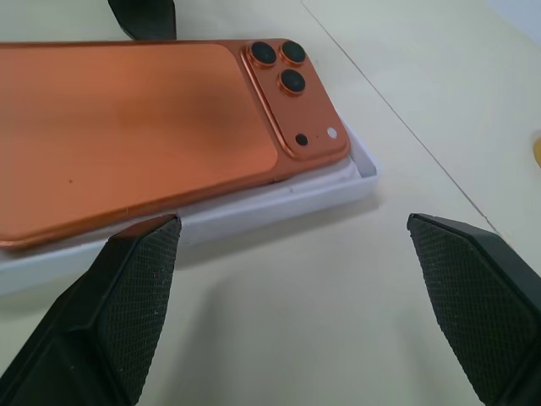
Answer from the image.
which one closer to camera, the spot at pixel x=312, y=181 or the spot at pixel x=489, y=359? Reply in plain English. The spot at pixel x=312, y=181 and the spot at pixel x=489, y=359 differ in depth, and the closer of them is the spot at pixel x=489, y=359.
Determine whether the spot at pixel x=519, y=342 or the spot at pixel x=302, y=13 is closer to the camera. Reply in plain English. In the depth comparison of the spot at pixel x=519, y=342 and the spot at pixel x=302, y=13, the closer one is the spot at pixel x=519, y=342.
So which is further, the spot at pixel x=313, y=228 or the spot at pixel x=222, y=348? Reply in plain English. Ranking the spot at pixel x=313, y=228 and the spot at pixel x=222, y=348 by depth, the farther comes out as the spot at pixel x=313, y=228.
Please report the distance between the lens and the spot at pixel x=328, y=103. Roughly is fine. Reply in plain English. From the look of it, the spot at pixel x=328, y=103 is 193 mm from the camera.
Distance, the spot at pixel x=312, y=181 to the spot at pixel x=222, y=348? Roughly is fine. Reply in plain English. The vector from the spot at pixel x=312, y=181 to the spot at pixel x=222, y=348 has a length of 92 mm.
